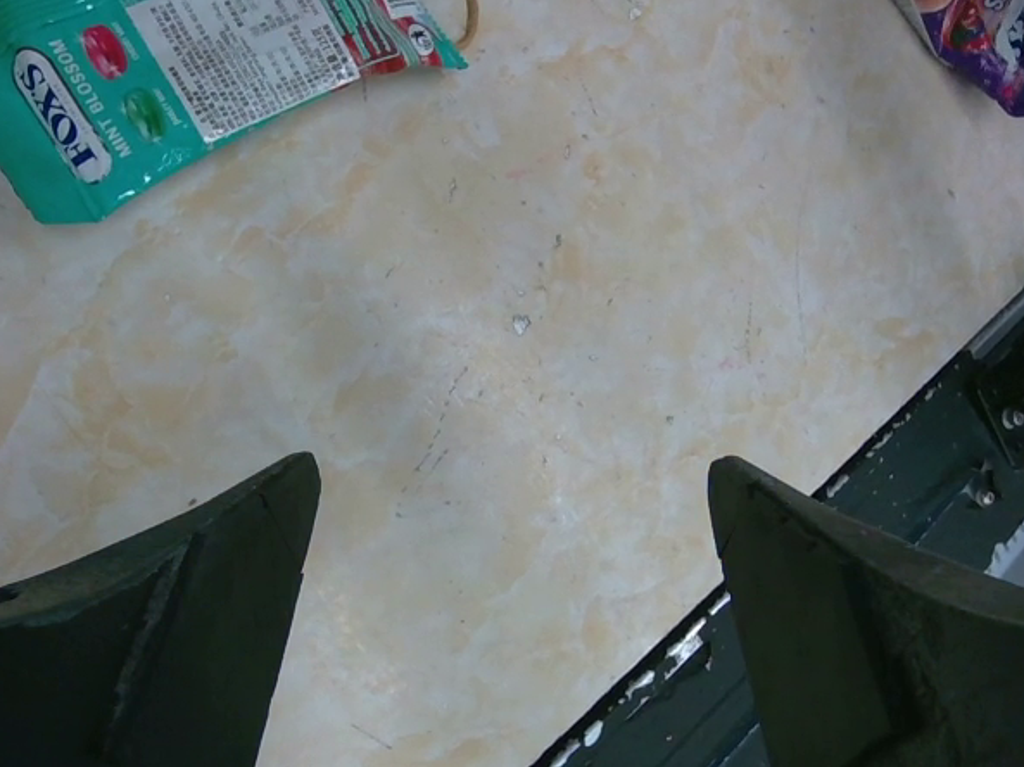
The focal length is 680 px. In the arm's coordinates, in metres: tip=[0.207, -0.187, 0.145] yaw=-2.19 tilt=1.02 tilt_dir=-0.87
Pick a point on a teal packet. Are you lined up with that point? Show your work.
Teal packet: at (95, 83)
Where the gripper would land if lowered straight down: (394, 468)
Offset right in the picture ≈ -0.106 m
Offset up in the picture ≈ 0.123 m
Picture right, in the arm's axes = (cos(yaw), sin(yaw)) = (cos(-2.19), sin(-2.19)) = (-0.580, -0.814)
Picture up, in the arm's axes = (-sin(yaw), cos(yaw)) = (0.814, -0.580)
Move = offset right × picture right + offset up × picture up = -0.106 × (-0.580, -0.814) + 0.123 × (0.814, -0.580) = (0.162, 0.015) m
Goal = tip + move = (0.207, -0.187) + (0.162, 0.015) = (0.369, -0.172) m
Length of the move = √(0.162² + 0.015²) = 0.163 m
Lined up (within 0.02 m)? 0.163 ≥ 0.02, so no
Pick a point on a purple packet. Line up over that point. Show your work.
Purple packet: at (974, 19)
Where the gripper would land if lowered straight down: (394, 468)
Offset right in the picture ≈ 0.338 m
Offset up in the picture ≈ 0.264 m
Picture right, in the arm's axes = (cos(yaw), sin(yaw)) = (cos(-2.19), sin(-2.19)) = (-0.580, -0.814)
Picture up, in the arm's axes = (-sin(yaw), cos(yaw)) = (0.814, -0.580)
Move = offset right × picture right + offset up × picture up = 0.338 × (-0.580, -0.814) + 0.264 × (0.814, -0.580) = (0.019, -0.428) m
Goal = tip + move = (0.207, -0.187) + (0.019, -0.428) = (0.226, -0.615) m
Length of the move = √(0.019² + (-0.428)²) = 0.428 m
Lined up before moving (within 0.02 m)? 0.428 ≥ 0.02, so no
